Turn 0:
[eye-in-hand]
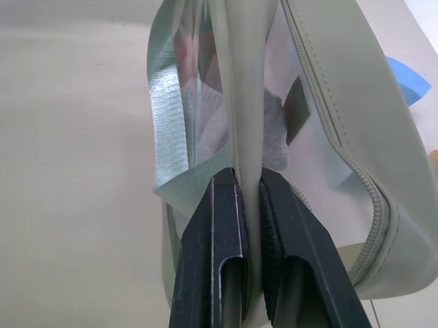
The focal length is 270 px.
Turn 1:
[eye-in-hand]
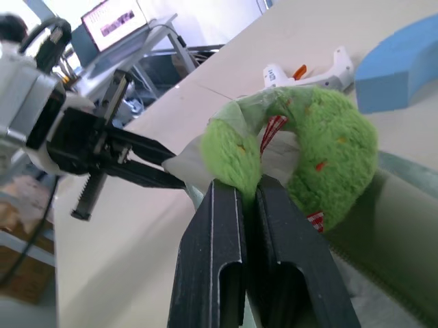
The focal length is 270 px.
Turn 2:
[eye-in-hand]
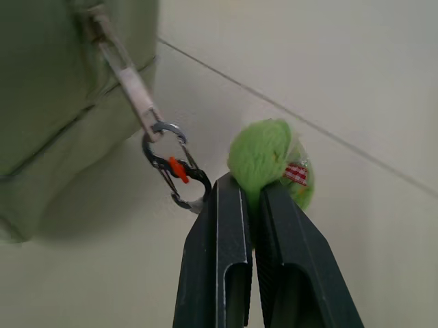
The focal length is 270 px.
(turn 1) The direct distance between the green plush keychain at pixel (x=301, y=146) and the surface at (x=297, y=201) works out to 0.9 inches.
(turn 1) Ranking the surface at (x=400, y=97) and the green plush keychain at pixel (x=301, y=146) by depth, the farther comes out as the surface at (x=400, y=97).
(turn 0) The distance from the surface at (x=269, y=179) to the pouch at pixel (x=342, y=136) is 1.6 inches.
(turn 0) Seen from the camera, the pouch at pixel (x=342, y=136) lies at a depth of 3.8 inches.
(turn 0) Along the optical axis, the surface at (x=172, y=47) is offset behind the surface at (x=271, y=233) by 4.8 inches.
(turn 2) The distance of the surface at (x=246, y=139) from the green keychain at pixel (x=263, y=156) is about 0.3 inches.
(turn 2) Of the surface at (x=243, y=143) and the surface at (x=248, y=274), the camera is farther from the surface at (x=243, y=143).
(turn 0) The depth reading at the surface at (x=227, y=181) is 3.0 inches.
